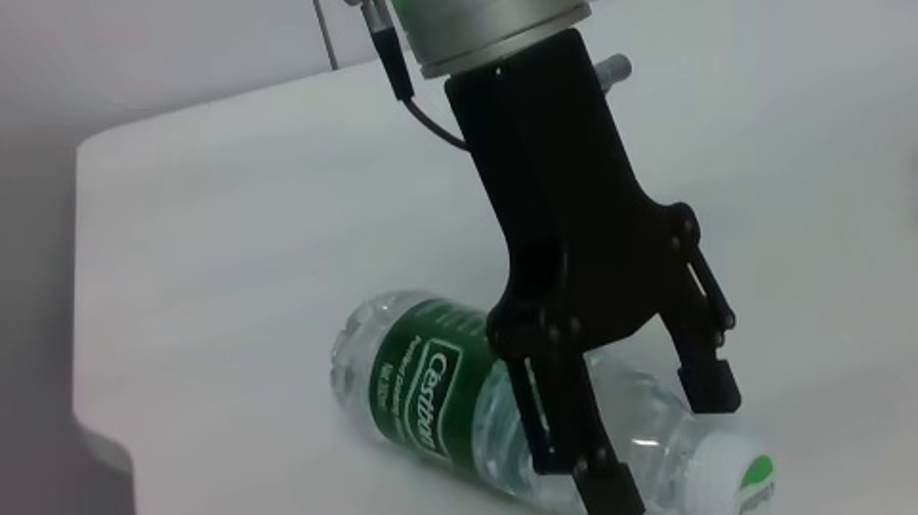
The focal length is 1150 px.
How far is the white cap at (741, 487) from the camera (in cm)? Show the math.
True size ≈ 3.0 cm
Opposite edges: (688, 479), (773, 492)
Size in pixels = √((773 − 688)² + (492 − 479)²) = 86 px
Distance from the camera = focal length × true size / size in pixels = 1150 × 3.0 / 86 = 40.1 cm
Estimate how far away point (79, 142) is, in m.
0.866
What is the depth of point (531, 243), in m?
0.339
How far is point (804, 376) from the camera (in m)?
0.474
